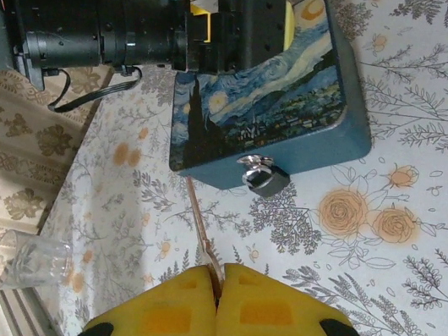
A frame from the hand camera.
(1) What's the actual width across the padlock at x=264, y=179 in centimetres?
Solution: Approximately 3.4 cm
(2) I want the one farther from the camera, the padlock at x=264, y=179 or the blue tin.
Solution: The padlock
